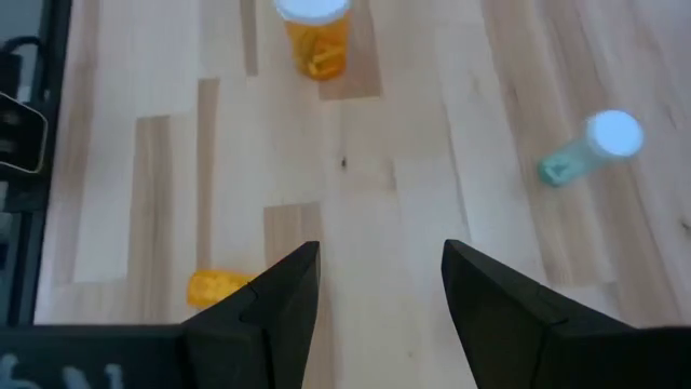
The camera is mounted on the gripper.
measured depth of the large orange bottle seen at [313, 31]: 207 mm.
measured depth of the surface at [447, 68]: 260 mm.
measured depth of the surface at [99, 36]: 264 mm.
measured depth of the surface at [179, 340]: 34 mm.
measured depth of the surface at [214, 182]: 235 mm.
